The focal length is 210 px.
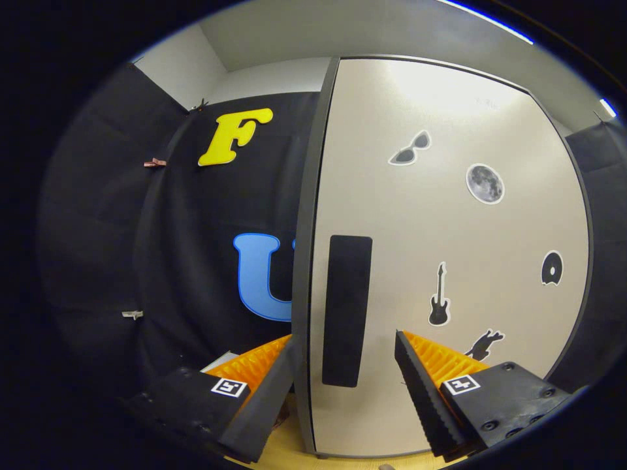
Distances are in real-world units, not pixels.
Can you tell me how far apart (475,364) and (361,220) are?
5.71 inches

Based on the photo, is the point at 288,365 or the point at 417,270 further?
the point at 417,270

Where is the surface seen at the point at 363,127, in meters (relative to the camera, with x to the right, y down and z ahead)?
(0.047, -0.127, 0.186)

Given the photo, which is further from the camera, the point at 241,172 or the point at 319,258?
the point at 241,172

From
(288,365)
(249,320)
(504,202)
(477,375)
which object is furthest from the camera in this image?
(249,320)

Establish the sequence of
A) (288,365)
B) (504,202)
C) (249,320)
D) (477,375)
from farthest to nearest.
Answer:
(249,320) > (504,202) > (288,365) > (477,375)

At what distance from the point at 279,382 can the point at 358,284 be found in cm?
10.1

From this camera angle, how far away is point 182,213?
71.6cm

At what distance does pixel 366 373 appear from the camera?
144mm

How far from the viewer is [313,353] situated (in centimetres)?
15.7

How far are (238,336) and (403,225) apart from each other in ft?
2.30

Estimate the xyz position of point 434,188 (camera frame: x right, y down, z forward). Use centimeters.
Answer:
(10.5, -4.8, 15.7)

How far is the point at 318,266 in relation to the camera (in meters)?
0.17

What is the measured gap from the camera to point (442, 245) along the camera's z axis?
0.15 meters

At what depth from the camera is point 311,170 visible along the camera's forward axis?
189 millimetres

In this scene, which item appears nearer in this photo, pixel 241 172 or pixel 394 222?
pixel 394 222

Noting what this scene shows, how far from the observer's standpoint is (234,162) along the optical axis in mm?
711

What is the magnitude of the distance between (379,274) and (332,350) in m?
0.08

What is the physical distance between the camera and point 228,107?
2.563ft

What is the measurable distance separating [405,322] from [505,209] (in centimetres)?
15.2

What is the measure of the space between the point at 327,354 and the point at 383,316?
0.198 feet

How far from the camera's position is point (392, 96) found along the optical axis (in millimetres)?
184

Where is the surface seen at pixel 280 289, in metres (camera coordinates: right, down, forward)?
(-0.105, 0.189, 0.624)
